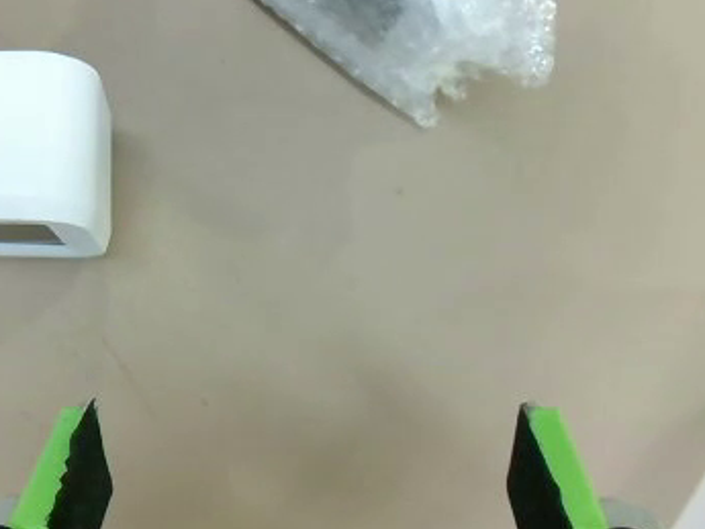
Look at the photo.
[request] I want to know how far the point at (630, 39) is from the camera. [centimeters] Format: JSON
[reply] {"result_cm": 29.9}
[request] So is the point at (530, 70) further from the camera than 46 cm, would you say? Format: JSON
[reply] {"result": false}
[request] For this image, determine the depth of the point at (256, 481). [centimeters] Format: JSON
[reply] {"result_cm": 24.9}
